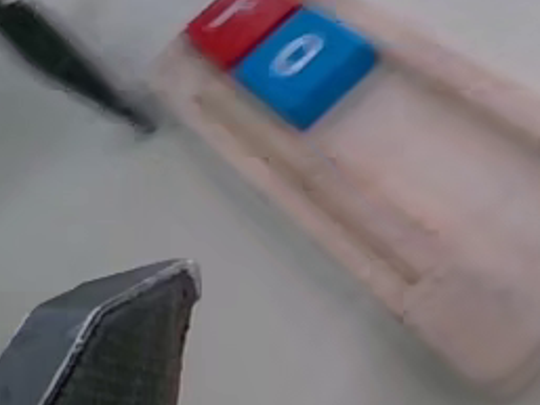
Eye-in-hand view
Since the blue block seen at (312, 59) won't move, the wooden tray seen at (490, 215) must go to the left in the image to meet it.
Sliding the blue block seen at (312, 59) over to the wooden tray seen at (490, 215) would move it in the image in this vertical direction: down.
